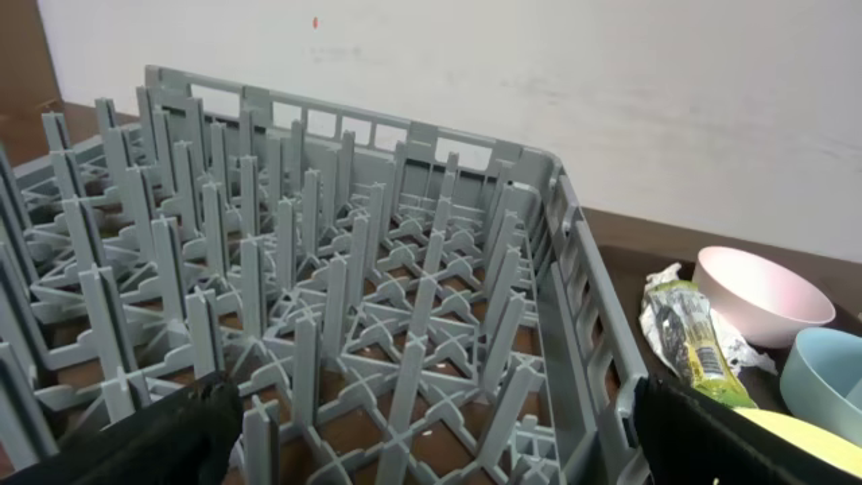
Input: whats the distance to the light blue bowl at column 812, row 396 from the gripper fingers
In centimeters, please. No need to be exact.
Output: 37 cm.
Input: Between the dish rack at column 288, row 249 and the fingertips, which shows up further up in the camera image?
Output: The dish rack at column 288, row 249.
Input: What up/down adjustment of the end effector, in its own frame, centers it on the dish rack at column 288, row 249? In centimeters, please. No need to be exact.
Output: Down by 7 cm.
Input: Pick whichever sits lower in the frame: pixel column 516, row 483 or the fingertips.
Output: Pixel column 516, row 483.
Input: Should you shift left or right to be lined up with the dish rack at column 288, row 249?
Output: Left.
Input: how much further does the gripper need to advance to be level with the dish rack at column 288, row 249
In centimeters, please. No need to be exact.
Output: 21 cm.
